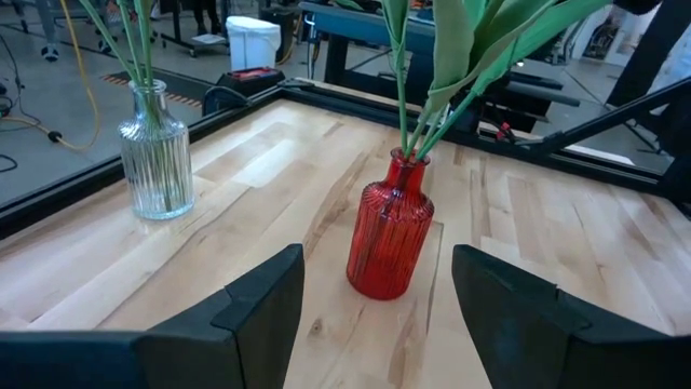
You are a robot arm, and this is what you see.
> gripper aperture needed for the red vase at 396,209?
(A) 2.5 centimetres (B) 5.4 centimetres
B
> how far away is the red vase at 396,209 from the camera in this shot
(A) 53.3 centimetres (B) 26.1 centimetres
B
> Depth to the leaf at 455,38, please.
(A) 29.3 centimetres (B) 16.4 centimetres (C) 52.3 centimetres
B
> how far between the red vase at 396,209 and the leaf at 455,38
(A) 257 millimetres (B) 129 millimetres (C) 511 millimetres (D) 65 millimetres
B
